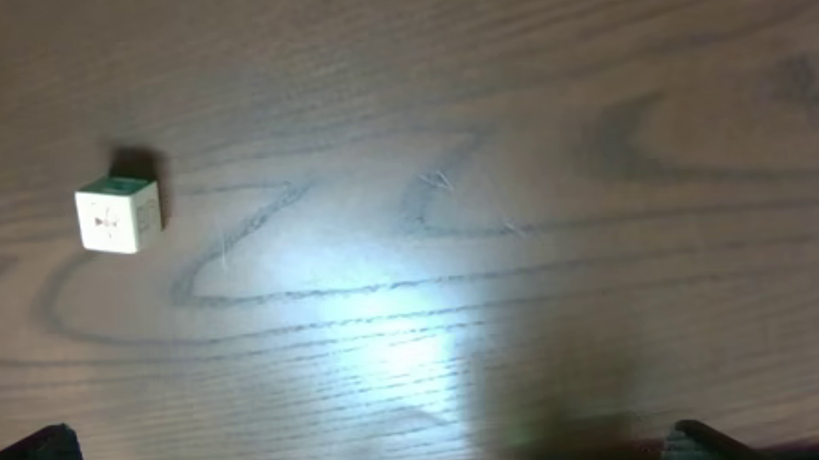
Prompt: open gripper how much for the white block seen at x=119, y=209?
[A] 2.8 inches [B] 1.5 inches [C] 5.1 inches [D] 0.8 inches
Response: [B]

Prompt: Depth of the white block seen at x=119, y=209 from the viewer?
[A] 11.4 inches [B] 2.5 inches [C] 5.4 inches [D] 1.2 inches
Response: [A]

